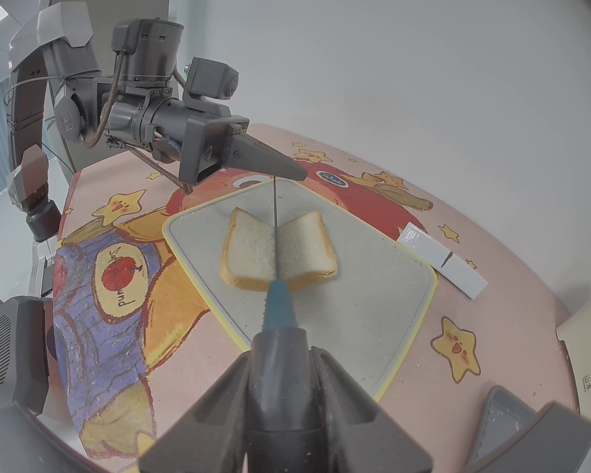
### please estimate depth for the bread @ (250, 253)
Report lengths in mm.
About 155 millimetres

### If I'm looking through this camera, how far away is pixel (403, 331), in mm?
About 140 millimetres

### I need to know if pixel (312, 317) is closer than 70 millimetres to the camera.
No

### please estimate depth for pixel (392, 337)
Report lengths in mm.
About 135 millimetres

